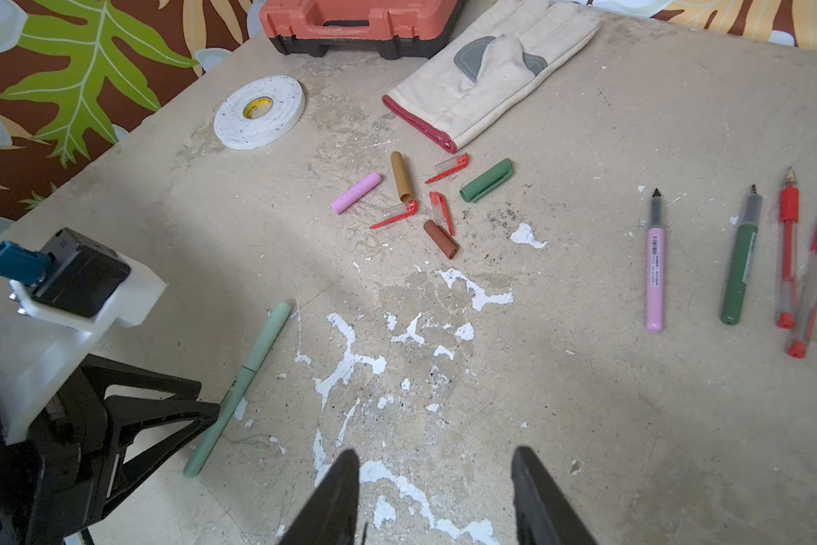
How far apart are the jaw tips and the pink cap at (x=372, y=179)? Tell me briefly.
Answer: The gap is 30.4 cm.
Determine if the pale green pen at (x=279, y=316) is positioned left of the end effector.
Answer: Yes
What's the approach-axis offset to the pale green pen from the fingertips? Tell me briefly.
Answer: Still 19.2 cm.
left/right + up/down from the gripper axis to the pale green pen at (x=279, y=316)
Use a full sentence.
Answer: Move the gripper 13.4 cm to the left and 8.0 cm down.
